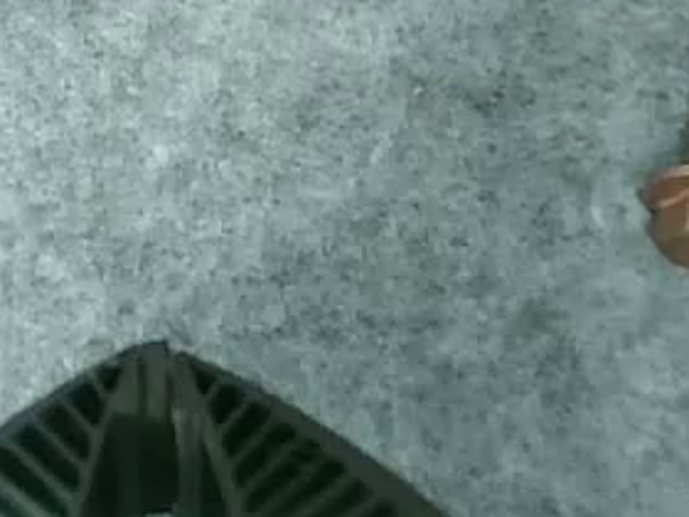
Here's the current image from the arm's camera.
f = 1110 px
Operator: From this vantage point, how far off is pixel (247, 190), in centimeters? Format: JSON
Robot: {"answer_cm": 16.5}
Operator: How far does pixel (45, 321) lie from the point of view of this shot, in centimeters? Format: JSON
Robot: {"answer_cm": 15.9}
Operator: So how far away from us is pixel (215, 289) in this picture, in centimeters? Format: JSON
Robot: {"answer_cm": 16.1}
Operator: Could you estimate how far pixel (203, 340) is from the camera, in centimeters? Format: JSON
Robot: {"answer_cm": 16.0}
